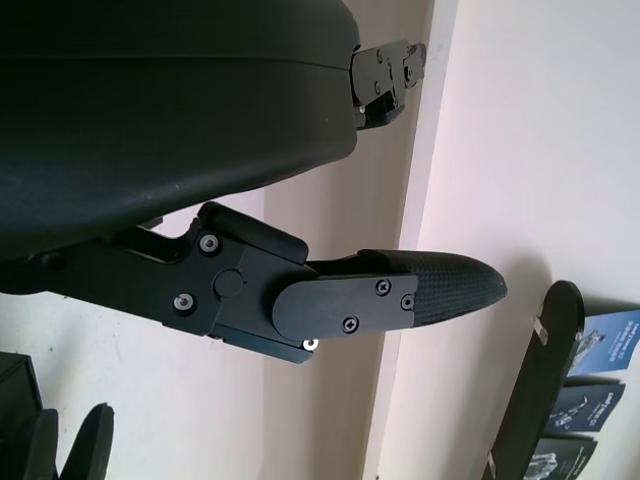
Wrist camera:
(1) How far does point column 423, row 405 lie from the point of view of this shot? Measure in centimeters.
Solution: about 34.3 cm
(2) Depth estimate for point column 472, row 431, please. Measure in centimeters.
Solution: about 35.4 cm
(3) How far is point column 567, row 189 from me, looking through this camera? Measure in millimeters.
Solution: about 271 mm
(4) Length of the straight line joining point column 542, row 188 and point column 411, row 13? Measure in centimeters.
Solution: about 14.5 cm
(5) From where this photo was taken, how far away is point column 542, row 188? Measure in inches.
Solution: about 10.7 in
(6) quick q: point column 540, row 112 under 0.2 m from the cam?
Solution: no
